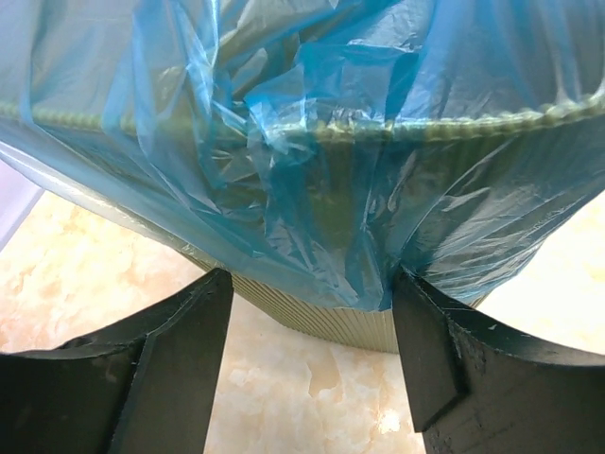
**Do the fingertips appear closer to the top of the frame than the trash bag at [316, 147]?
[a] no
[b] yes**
a

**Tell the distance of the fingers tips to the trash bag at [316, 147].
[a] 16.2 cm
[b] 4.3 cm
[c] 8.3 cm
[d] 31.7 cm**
c

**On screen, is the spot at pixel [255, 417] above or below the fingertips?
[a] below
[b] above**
a

